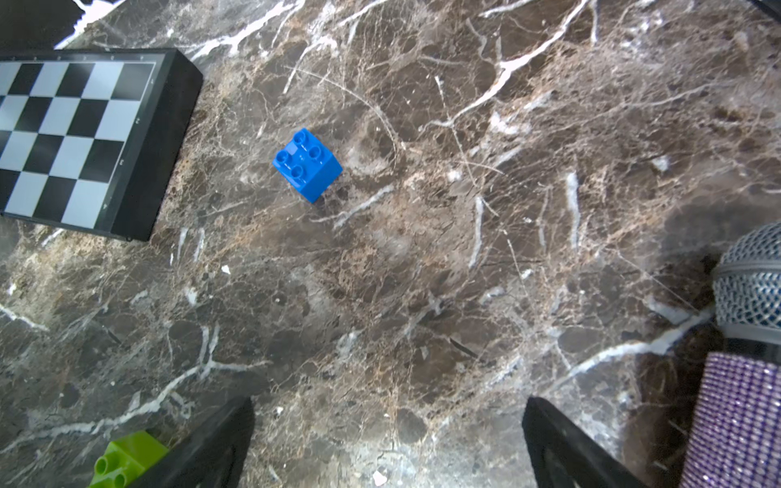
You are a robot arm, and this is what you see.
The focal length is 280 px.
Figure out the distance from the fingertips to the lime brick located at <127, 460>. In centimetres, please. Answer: 17.8
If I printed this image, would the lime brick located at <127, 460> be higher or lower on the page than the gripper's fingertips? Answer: lower
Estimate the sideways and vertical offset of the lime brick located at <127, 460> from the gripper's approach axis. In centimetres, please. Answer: left by 15.2; down by 8.7
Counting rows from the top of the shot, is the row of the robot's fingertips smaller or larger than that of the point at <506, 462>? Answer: smaller
